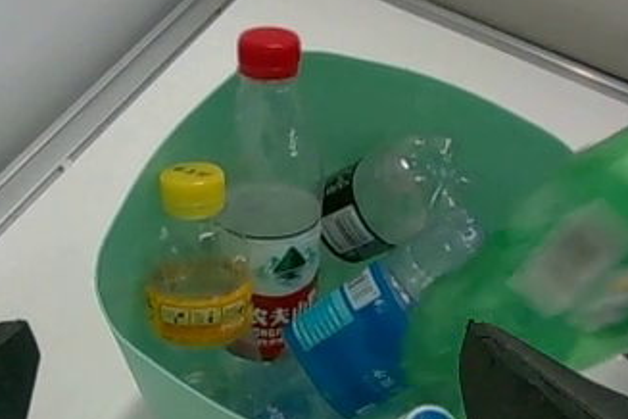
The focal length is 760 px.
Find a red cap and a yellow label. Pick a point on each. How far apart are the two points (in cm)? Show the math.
Red cap: at (269, 52), depth ≈ 37.0 cm
Yellow label: at (183, 321), depth ≈ 39.0 cm
Difference across the image ≈ 14.1 cm
Depth difference = 39.0 − 37.0 = 2.0 cm
Straight-line distance = √(difference across the image² + depth difference²) = √(14.1² + 2.0²) = 14.2 cm
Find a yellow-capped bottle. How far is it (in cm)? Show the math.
Location: (200, 289)
Opposite edges: (198, 162), (198, 348)
Size in pixels = 348 − 162 = 186 px
Physical size ≈ 9.7 cm
Depth = focal length × physical size / size in pixels = 760 × 9.7 / 186 = 39.6 cm
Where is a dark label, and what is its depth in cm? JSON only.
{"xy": [350, 237], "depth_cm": 42.7}
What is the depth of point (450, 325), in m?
0.263
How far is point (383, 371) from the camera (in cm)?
38.8
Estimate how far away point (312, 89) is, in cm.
41.8
